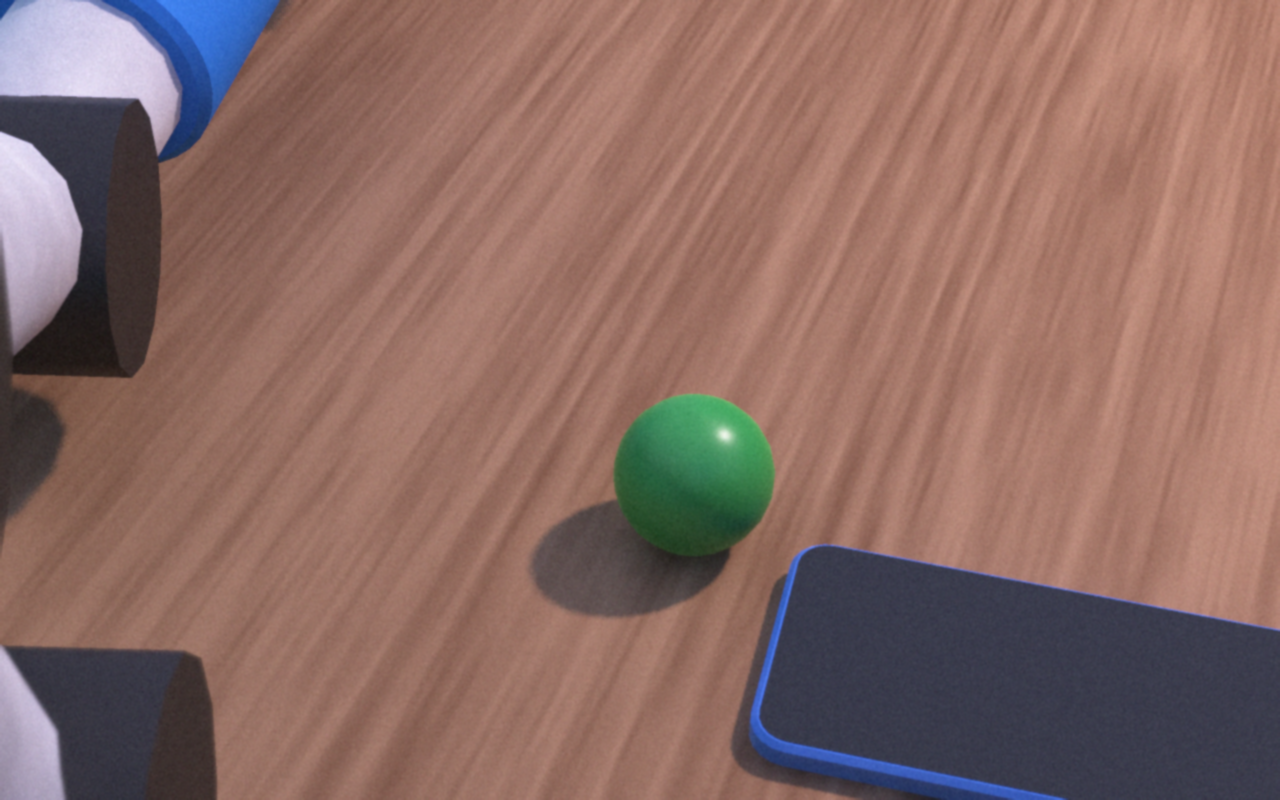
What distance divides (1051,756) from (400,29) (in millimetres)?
387

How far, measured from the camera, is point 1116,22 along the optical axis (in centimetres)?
82.7

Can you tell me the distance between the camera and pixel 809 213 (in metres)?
0.726

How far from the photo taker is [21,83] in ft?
1.937

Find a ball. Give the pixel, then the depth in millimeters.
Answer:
(694, 474), 574 millimeters

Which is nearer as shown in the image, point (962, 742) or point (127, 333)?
point (962, 742)

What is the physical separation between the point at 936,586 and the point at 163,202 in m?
0.287

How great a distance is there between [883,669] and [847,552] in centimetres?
4.2

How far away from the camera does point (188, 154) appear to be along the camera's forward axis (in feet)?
2.420

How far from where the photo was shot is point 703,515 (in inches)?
22.69

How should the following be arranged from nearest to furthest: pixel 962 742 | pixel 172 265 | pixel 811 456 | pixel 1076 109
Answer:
pixel 962 742, pixel 811 456, pixel 172 265, pixel 1076 109

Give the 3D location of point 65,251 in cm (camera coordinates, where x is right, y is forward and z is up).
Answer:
(-13.1, 51.2, 3.4)

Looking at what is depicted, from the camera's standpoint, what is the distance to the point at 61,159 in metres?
0.560

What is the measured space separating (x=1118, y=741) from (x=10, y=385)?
364 millimetres

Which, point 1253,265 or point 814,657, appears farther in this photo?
point 1253,265

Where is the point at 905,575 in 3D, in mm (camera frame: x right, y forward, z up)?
(70, 588, -46)

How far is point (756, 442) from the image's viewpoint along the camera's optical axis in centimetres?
58.4

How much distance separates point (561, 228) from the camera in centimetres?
71.4
